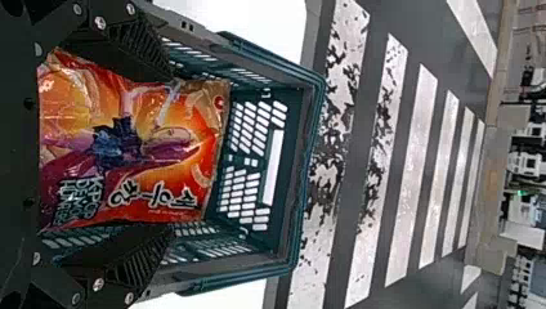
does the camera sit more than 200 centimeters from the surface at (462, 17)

Yes.

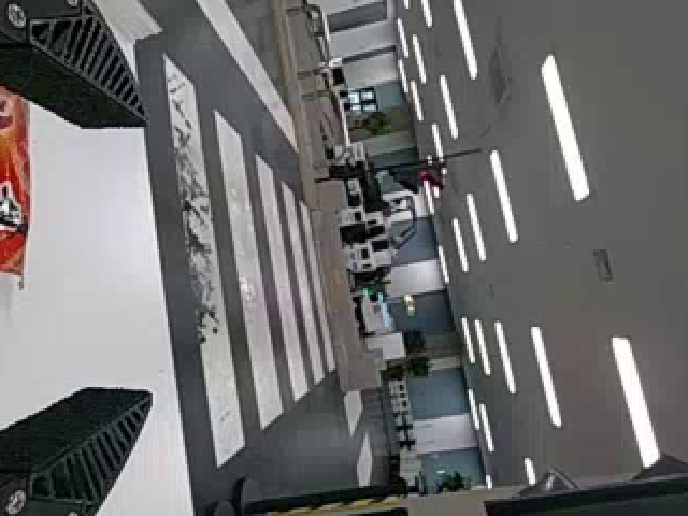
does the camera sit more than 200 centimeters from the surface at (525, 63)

Yes.

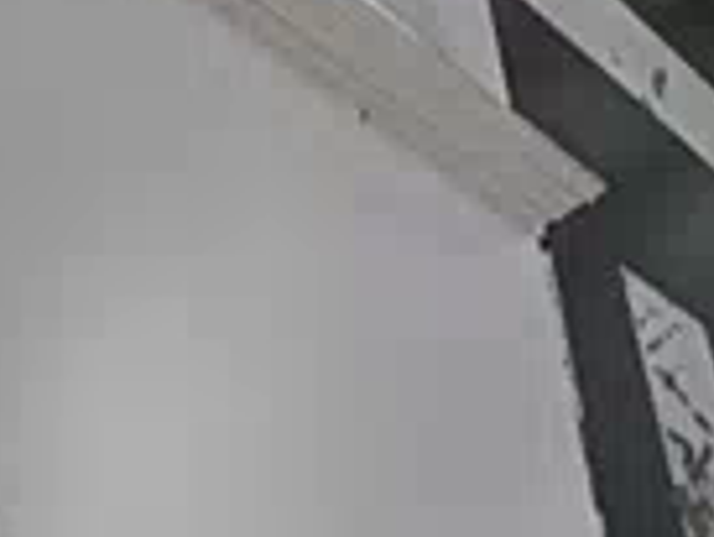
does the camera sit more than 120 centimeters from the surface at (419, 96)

No.

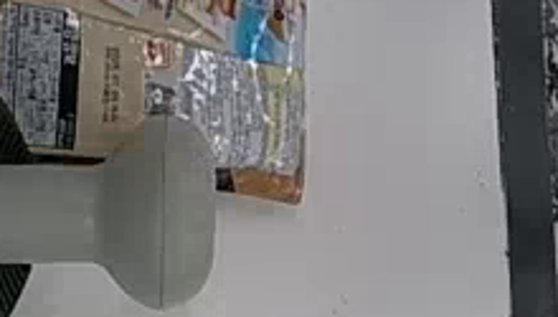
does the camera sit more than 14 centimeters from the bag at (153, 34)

Yes.

